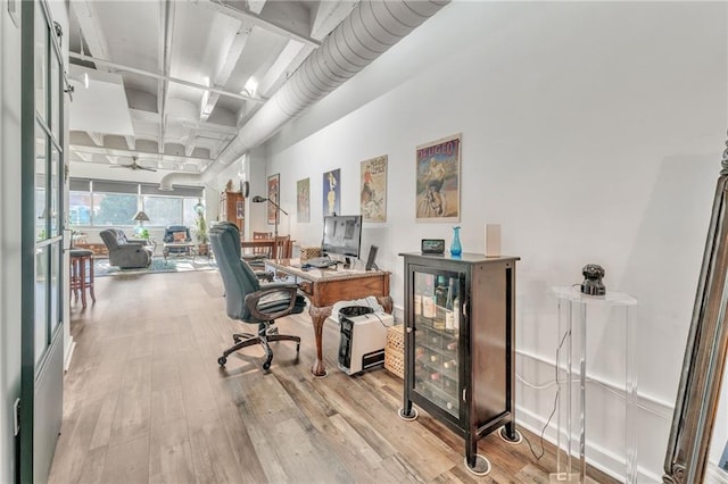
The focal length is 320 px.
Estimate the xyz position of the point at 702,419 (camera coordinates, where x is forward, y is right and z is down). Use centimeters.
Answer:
(104, 111, 58)

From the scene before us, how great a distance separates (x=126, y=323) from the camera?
12.0ft

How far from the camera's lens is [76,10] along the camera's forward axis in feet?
8.63

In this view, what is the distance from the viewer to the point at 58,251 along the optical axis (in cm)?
195

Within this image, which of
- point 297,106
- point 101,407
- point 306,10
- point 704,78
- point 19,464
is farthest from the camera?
point 297,106

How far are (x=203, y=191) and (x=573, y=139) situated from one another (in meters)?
12.3

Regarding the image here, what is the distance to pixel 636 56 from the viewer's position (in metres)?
1.41

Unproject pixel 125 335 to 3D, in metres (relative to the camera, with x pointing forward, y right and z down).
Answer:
(3.28, -2.47, 0.97)

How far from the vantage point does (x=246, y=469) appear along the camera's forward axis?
1524 mm

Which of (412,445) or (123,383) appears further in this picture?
(123,383)

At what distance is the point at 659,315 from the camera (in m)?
1.37

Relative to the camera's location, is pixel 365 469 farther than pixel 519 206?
No

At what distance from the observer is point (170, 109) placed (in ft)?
16.9

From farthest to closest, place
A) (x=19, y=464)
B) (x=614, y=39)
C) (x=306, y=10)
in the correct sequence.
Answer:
(x=306, y=10) → (x=614, y=39) → (x=19, y=464)

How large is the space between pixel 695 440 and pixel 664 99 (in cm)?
130

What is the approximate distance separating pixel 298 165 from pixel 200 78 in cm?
163

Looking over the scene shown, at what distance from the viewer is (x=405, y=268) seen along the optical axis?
199cm

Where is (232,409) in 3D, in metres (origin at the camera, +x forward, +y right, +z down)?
(2.01, -0.83, 1.07)

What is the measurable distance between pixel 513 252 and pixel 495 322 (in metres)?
0.46

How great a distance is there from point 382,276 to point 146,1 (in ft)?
10.4

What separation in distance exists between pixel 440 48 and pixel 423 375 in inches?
90.5

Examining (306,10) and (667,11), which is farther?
(306,10)

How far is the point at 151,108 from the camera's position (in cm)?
510
